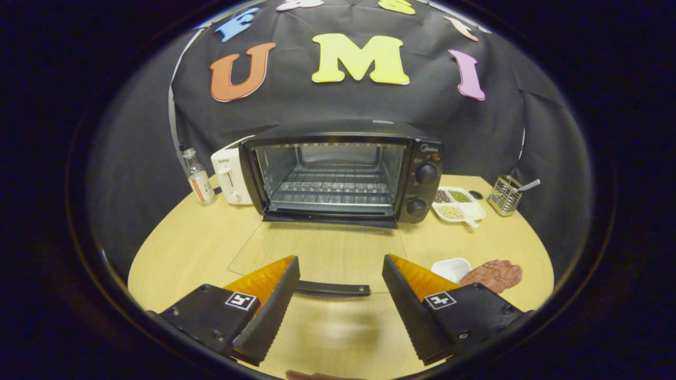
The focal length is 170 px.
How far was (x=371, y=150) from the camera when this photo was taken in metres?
0.477

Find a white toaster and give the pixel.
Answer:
(228, 176)

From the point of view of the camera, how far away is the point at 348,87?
48.5 cm

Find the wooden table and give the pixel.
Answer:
[179, 248]

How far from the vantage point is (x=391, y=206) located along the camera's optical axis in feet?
1.039

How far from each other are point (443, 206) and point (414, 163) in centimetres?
20.3

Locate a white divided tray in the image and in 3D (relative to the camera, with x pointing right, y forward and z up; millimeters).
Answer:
(458, 203), at (300, 365, -34)

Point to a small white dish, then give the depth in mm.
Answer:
(452, 268), 193 mm

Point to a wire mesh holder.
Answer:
(504, 196)

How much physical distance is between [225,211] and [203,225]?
8.2cm

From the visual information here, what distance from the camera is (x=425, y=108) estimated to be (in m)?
0.509

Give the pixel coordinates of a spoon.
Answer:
(527,186)

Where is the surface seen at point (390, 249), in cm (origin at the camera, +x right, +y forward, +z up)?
(8.5, 28.2, -11.8)

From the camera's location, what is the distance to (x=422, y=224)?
33.5 centimetres

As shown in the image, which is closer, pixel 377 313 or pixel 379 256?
pixel 377 313

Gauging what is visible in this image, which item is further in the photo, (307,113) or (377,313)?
(307,113)

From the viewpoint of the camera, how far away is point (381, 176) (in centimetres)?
42.8

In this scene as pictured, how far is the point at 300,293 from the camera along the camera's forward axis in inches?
8.00

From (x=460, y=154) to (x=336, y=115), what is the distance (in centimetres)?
55.7

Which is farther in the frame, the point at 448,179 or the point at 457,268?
the point at 448,179

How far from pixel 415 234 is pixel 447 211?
114 millimetres

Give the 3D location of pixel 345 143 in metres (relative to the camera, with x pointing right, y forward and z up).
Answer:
(0.004, 0.244, 0.084)

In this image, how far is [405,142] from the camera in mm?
235
